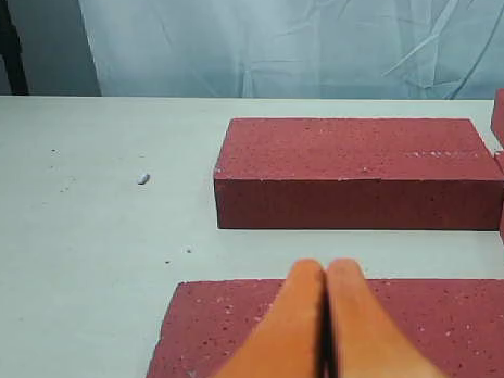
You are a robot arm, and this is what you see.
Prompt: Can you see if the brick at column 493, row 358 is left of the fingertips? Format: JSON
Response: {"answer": false}

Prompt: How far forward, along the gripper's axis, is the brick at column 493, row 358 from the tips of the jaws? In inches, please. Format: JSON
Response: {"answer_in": 4.8}

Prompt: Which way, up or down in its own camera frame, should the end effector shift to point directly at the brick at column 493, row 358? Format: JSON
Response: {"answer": "down"}

